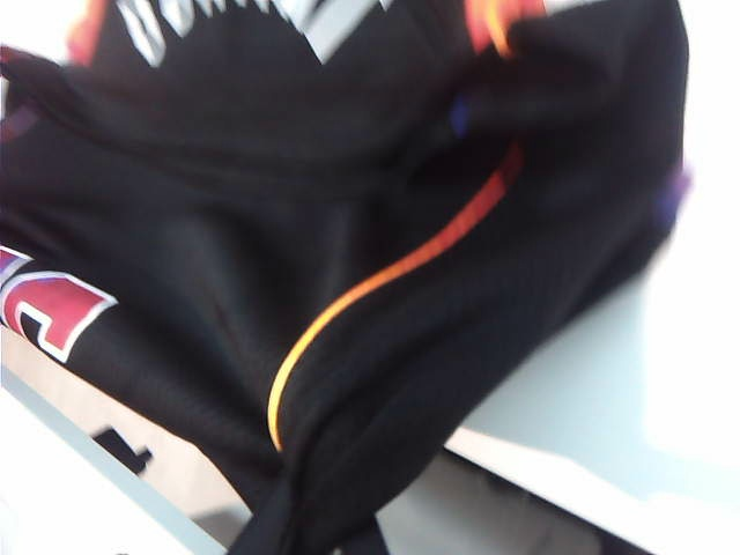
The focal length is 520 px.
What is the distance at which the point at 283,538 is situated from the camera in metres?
0.08
